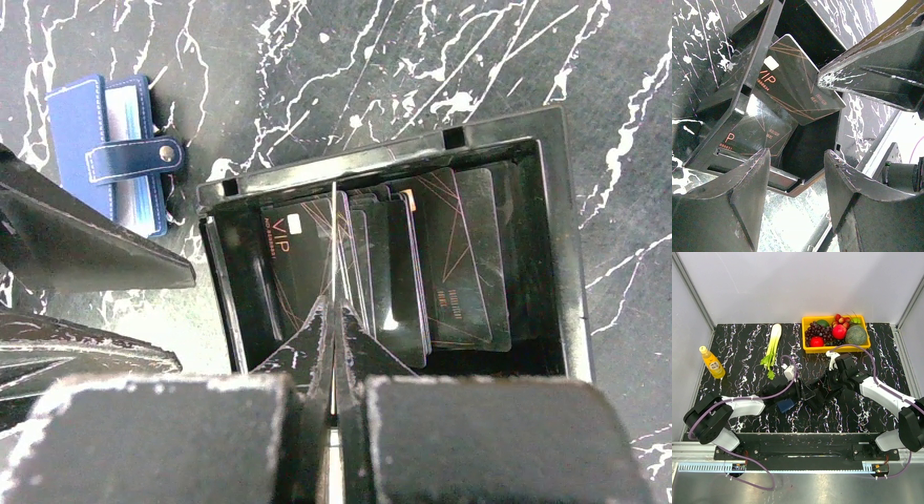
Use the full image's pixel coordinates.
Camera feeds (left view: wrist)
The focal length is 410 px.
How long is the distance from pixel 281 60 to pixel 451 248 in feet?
0.470

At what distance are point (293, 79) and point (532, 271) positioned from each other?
0.163 metres

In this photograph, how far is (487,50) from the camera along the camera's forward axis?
7.90 inches

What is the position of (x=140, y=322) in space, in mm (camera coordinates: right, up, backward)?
(-145, -48, -297)

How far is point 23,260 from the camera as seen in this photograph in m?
0.169

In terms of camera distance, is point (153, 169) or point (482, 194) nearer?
point (482, 194)

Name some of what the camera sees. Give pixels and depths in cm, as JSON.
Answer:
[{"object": "navy card holder", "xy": [111, 147], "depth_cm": 22.7}, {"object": "black open tray", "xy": [555, 211], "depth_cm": 14.0}]

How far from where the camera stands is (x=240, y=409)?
0.033 meters

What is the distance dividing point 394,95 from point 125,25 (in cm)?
18.3

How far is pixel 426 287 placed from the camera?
20.7 centimetres

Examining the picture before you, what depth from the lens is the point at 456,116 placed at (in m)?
0.210

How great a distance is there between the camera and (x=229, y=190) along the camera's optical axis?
0.554 ft

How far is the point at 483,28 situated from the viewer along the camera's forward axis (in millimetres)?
200

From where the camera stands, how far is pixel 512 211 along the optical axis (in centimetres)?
19.1

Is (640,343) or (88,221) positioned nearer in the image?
(88,221)

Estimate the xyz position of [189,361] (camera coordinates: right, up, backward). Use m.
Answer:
(-0.107, -0.075, -0.290)

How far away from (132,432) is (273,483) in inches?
0.47

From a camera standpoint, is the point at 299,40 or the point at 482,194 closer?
the point at 482,194
